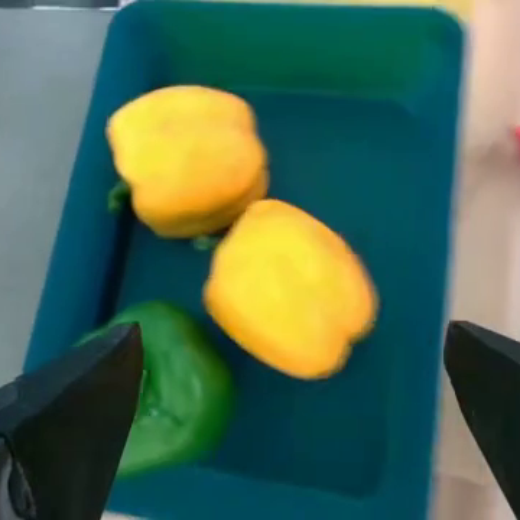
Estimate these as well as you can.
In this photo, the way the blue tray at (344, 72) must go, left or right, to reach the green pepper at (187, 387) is left.
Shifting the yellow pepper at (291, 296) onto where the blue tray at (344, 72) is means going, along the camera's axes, 3.9 cm to the right, 12.9 cm up and 7.9 cm forward.
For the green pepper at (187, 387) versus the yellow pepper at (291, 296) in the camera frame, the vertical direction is down.
